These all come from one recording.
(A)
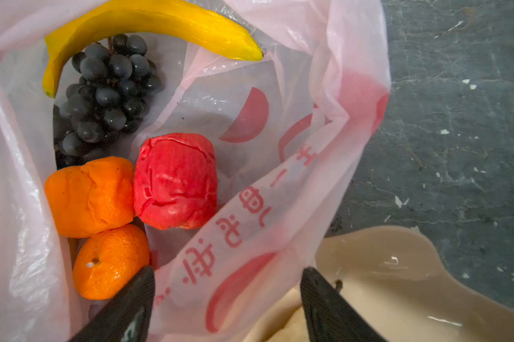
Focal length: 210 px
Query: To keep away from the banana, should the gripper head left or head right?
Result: right
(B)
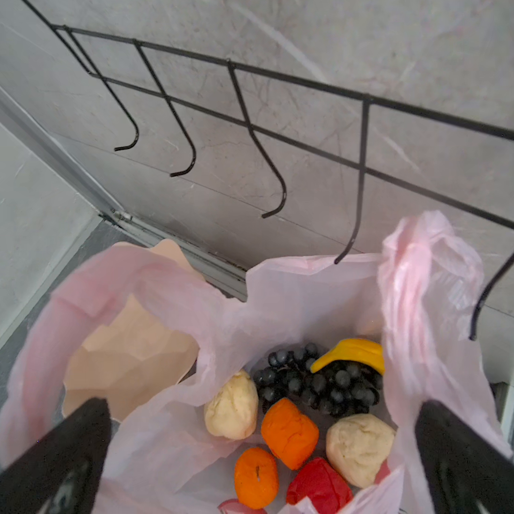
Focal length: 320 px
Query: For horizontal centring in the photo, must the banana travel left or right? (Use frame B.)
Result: left
